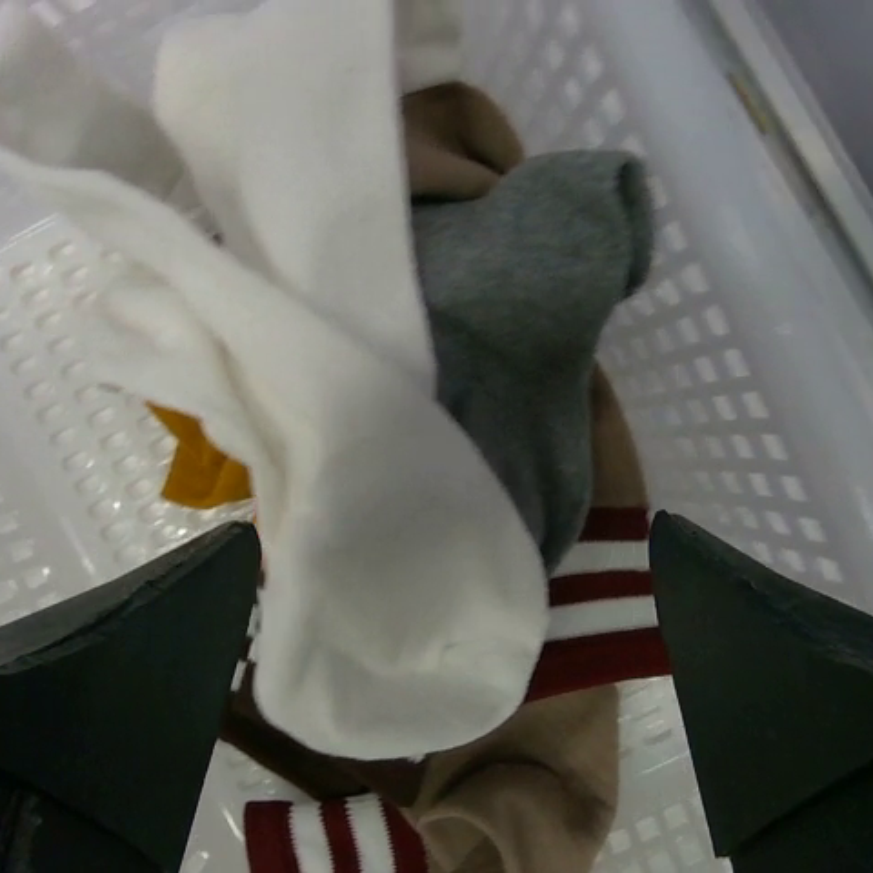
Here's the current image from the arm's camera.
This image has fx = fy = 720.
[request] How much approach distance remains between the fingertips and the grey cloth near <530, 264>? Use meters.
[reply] approx. 0.060 m
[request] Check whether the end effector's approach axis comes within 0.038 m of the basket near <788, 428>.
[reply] nope
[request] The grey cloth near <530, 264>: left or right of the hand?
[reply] right
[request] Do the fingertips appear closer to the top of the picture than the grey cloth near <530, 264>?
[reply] nope
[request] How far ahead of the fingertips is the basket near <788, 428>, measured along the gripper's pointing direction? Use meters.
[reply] approx. 0.021 m
